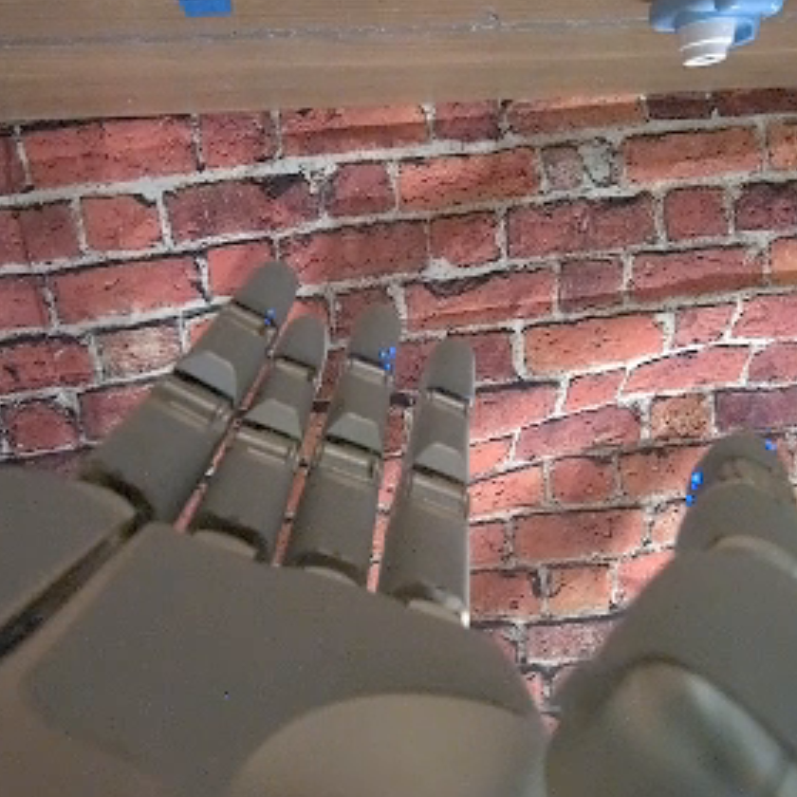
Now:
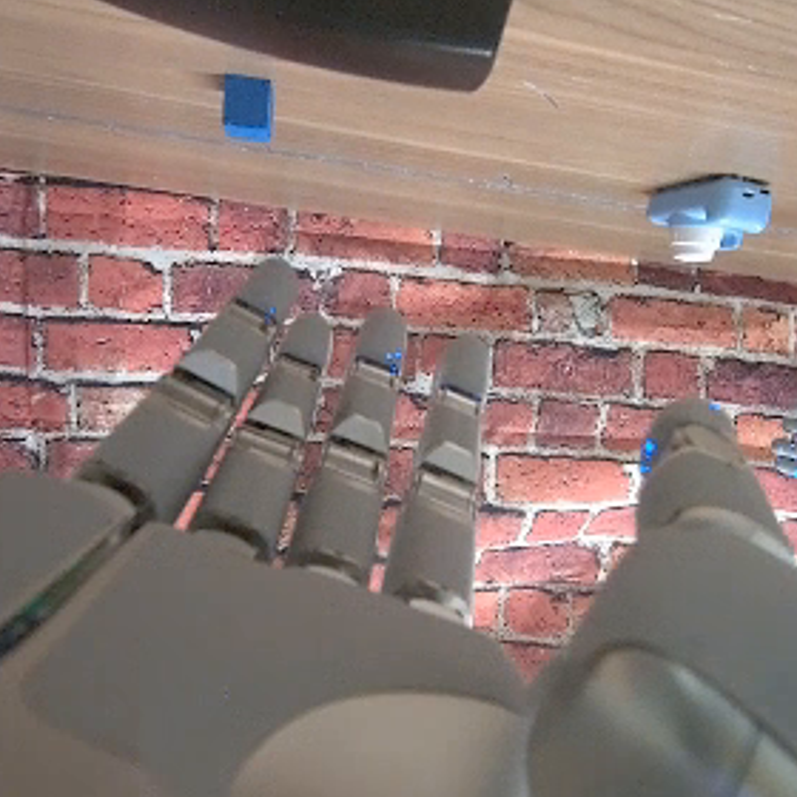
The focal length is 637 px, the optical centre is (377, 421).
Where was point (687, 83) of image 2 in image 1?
out of view
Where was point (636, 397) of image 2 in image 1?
[660, 242]
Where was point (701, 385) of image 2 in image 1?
[729, 217]
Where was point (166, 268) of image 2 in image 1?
[159, 198]
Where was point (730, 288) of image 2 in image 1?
[749, 107]
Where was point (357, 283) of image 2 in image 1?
[354, 177]
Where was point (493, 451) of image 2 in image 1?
[519, 324]
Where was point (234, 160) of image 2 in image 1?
[203, 58]
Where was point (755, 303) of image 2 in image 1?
[779, 117]
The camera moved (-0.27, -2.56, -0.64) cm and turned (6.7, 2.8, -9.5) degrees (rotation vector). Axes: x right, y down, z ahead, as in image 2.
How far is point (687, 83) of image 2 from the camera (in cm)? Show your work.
Match in image 1: out of view, so can't triangulate
Estimated depth ~ 31.2 cm
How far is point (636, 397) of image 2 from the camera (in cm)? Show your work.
Match in image 1: (660, 242)
Lens distortion: small, but non-square pixels can throw off triangulation
Estimated depth ~ 84.0 cm
